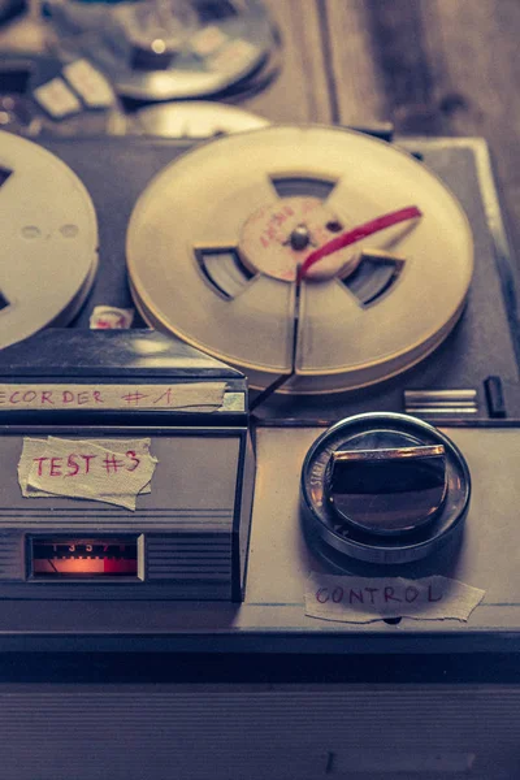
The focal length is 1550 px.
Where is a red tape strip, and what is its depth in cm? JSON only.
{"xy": [358, 235], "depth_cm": 65.9}
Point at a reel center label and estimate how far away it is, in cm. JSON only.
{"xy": [294, 239], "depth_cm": 66.3}
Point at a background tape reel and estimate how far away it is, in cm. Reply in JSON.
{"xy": [265, 303], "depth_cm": 65.0}
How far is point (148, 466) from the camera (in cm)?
57.6
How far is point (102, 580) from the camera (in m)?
0.574
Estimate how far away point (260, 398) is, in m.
0.634
